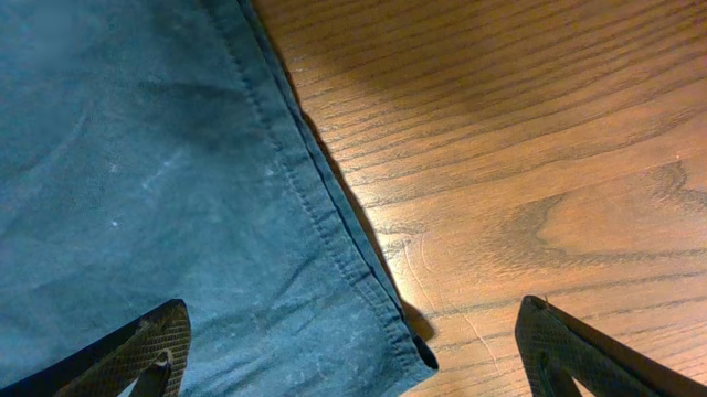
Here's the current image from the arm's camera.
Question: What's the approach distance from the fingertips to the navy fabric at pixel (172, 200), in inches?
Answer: Something like 3.1 in.

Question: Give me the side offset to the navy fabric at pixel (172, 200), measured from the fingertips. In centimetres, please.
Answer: It's 8.3 cm to the left.

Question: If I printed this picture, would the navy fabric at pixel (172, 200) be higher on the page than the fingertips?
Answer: Yes.

